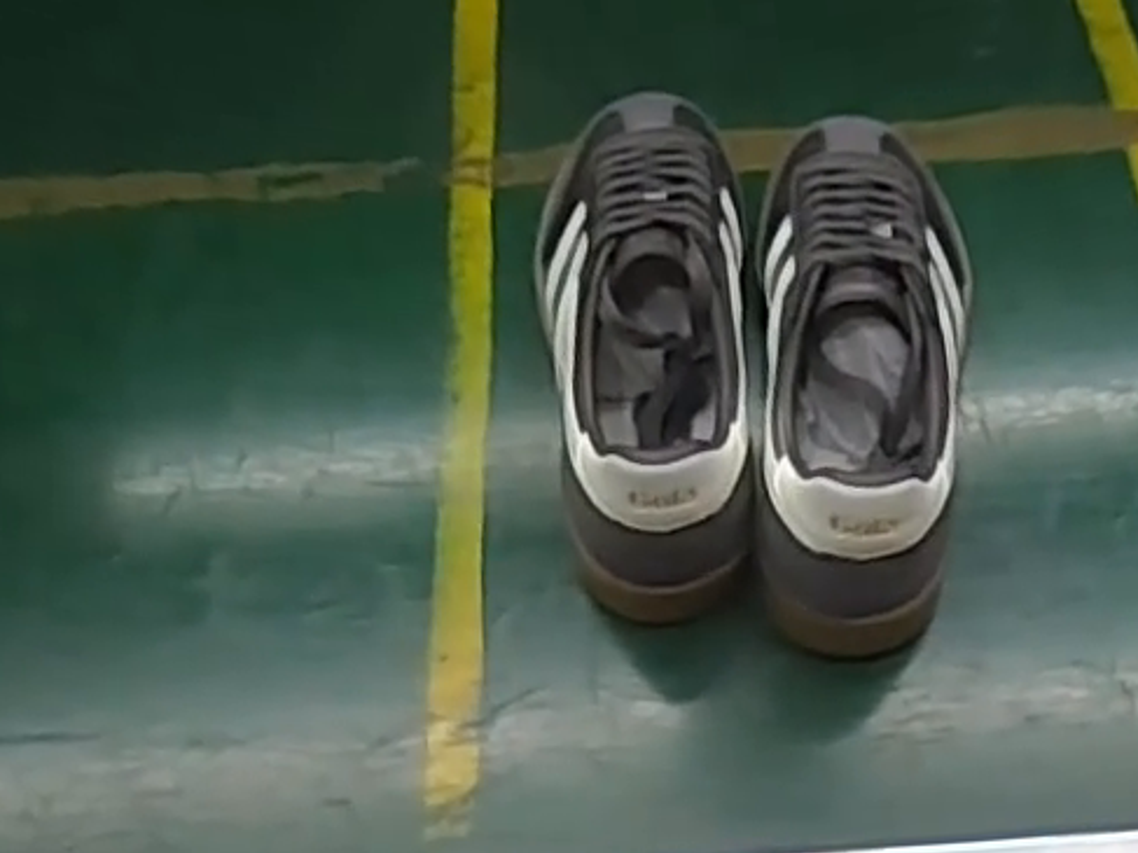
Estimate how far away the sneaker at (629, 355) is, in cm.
61.7
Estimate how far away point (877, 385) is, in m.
0.56
